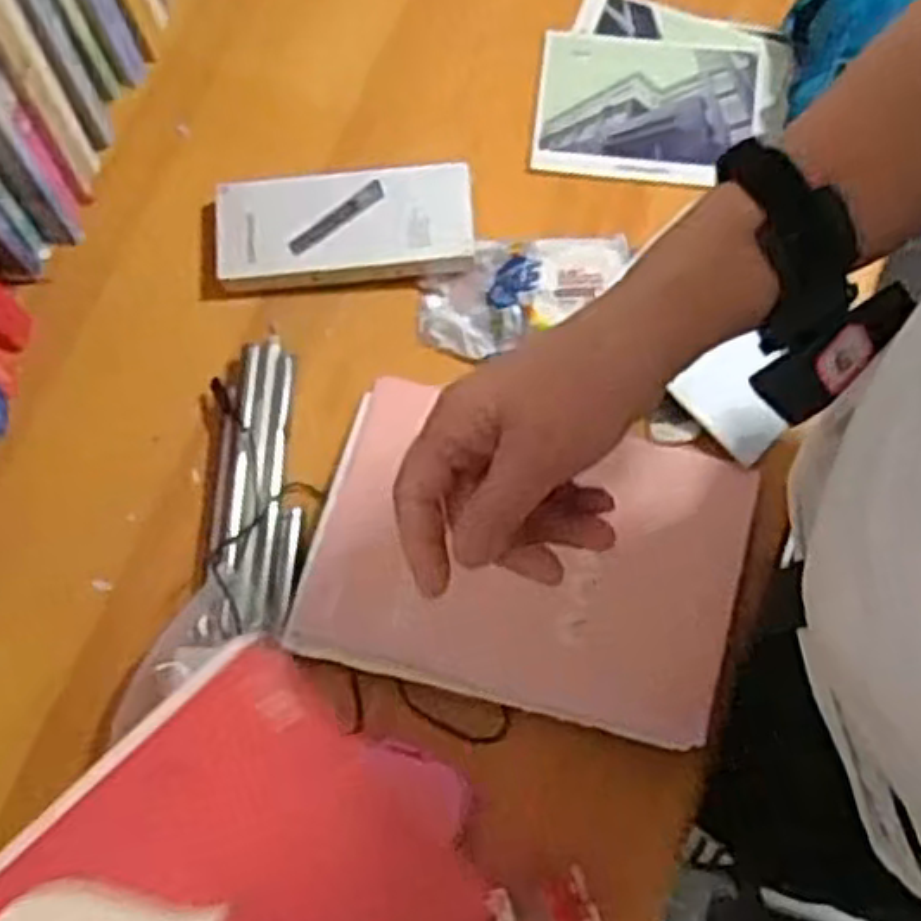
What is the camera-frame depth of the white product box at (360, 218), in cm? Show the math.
Opposite edges: (212, 239), (475, 215)
True size across the view ~ 17.7 cm
Apparent size = sqrt((475 - 212)**2 + (239 - 215)**2) = 264 px
Focal length ~ 1130 px
Depth = focal length * true size / apparent size = 1130 * 17.7 / 264 = 75.8 cm
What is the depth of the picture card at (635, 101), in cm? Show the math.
Opposite edges: (536, 104), (767, 124)
True size across the view ~ 16.2 cm
Apparent size = sqrt((767 - 536)**2 + (124 - 104)**2) = 232 px
Depth = focal length * true size / apparent size = 1130 * 16.2 / 232 = 78.9 cm
